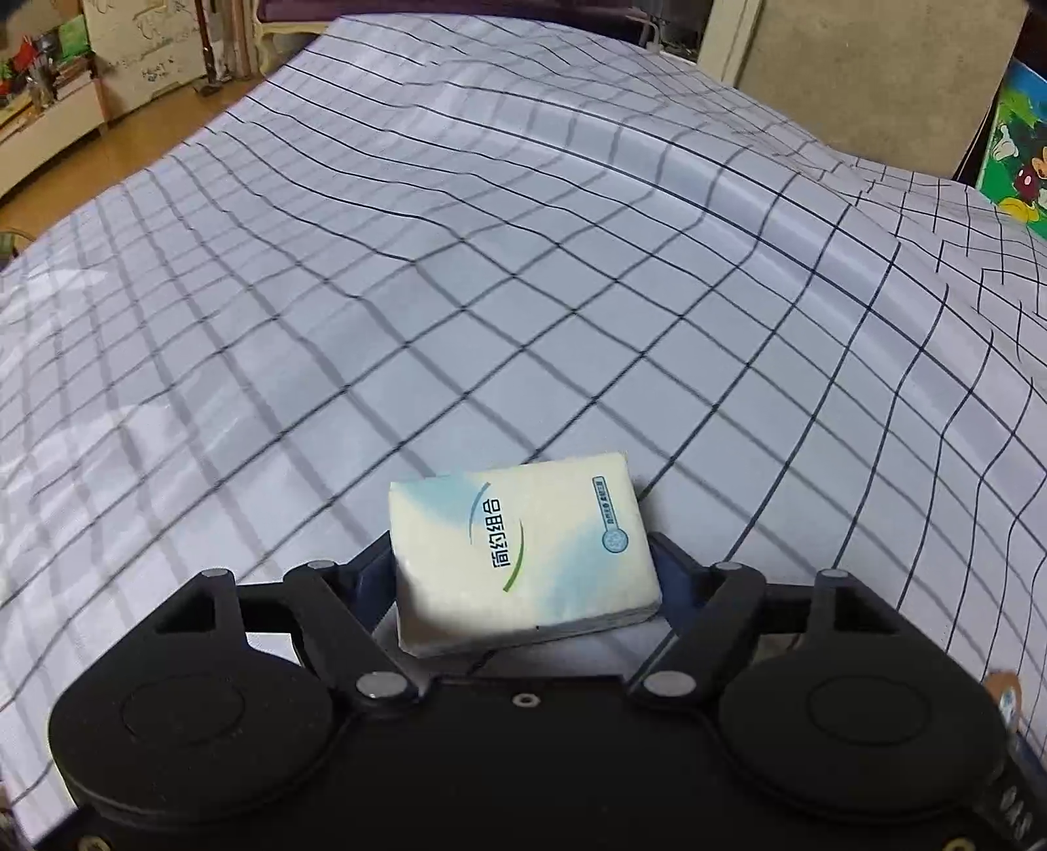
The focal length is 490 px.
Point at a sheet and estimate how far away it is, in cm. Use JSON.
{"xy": [474, 243], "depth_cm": 25.3}
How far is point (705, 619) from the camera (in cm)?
7.8
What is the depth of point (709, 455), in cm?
18.4
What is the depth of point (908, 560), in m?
0.16
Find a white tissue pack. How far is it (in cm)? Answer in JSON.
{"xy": [525, 554], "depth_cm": 12.3}
